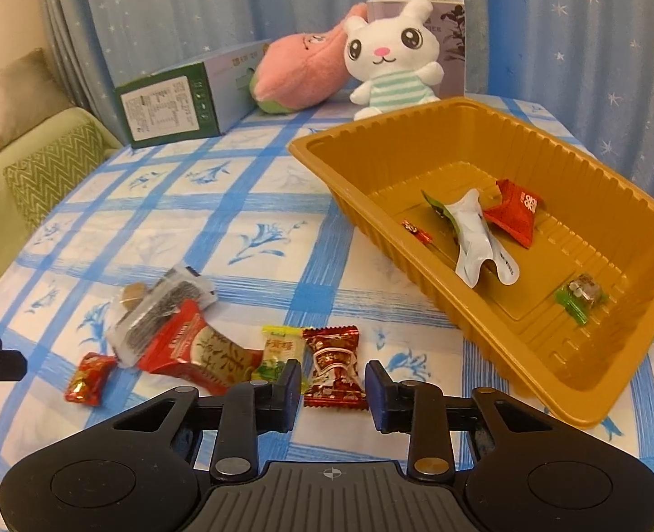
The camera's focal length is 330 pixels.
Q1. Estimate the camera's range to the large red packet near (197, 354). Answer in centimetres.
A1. 16.3 cm.

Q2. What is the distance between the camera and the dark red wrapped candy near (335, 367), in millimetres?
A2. 172 mm.

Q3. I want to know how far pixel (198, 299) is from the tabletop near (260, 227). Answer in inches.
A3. 3.8 in.

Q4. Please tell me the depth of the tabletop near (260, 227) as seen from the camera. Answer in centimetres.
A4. 29.5 cm.

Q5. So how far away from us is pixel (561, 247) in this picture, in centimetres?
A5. 23.1 cm.

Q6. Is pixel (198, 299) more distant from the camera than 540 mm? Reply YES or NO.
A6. NO.

